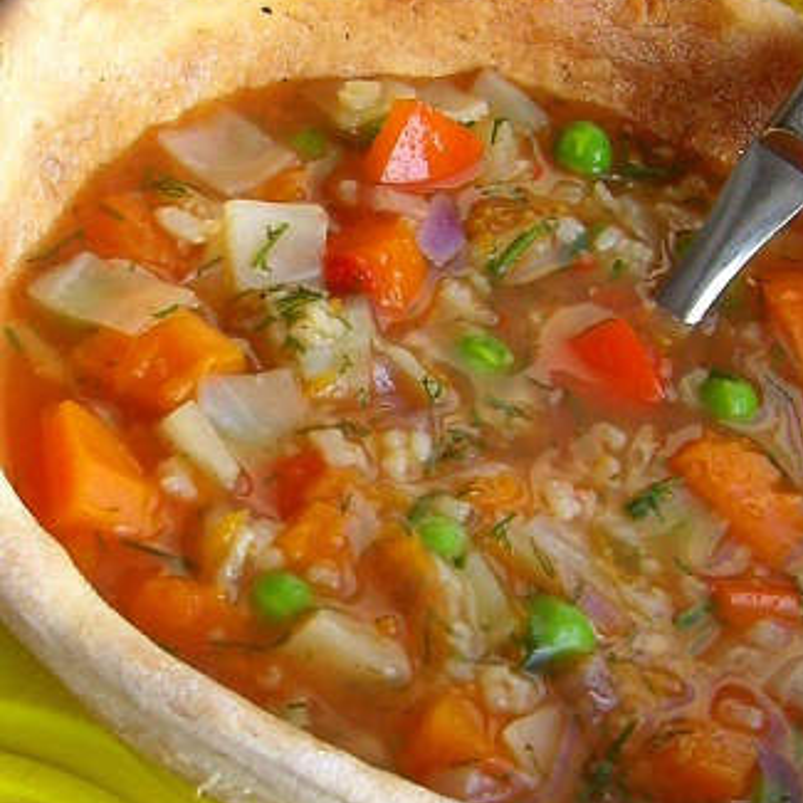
**Question:** From this vantage point, how far off is the carrot chunk at (159, 359) (m)?
**Answer:** 0.408

**Question:** How long would the carrot chunk at (159, 359) be if I held it up to a ruler (m)?
**Answer:** 0.022

**Question:** width of the red bell pepper piece at (421, 147) (m)?
**Answer:** 0.018

**Question:** Distance, the carrot chunk at (159, 359) to the red bell pepper piece at (421, 147) (m)?
**Answer:** 0.059

**Question:** please estimate depth for the chopped onion at (109, 292)
[m]
**Answer:** 0.415

**Question:** So how long's the chopped onion at (109, 292) (m)?
**Answer:** 0.023

